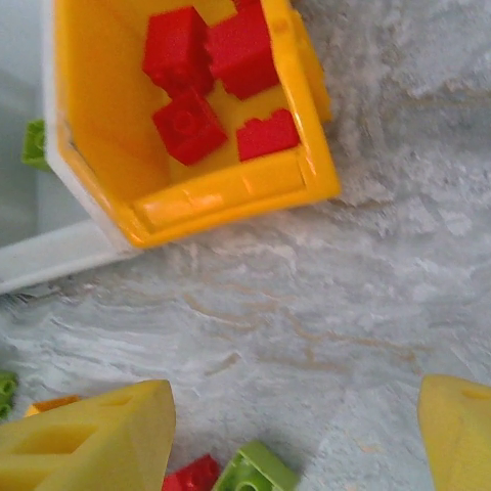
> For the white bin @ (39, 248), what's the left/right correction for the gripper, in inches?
left: 5.9
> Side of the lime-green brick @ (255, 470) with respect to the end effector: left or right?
left
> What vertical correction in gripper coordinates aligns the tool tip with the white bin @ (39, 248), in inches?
down: 1.2
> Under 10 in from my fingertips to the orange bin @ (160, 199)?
yes
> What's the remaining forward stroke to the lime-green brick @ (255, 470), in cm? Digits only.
6.0
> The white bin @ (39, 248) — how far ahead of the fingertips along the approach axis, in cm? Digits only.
14.3
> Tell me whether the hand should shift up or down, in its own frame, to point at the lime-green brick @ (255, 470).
down
